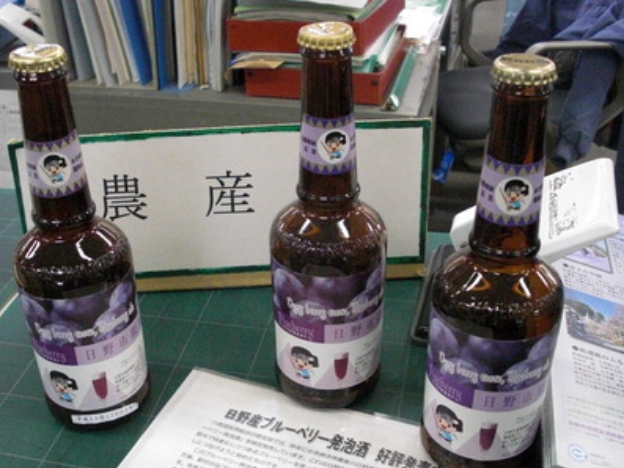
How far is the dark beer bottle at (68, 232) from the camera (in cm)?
46.1
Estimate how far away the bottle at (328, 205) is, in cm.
46.9
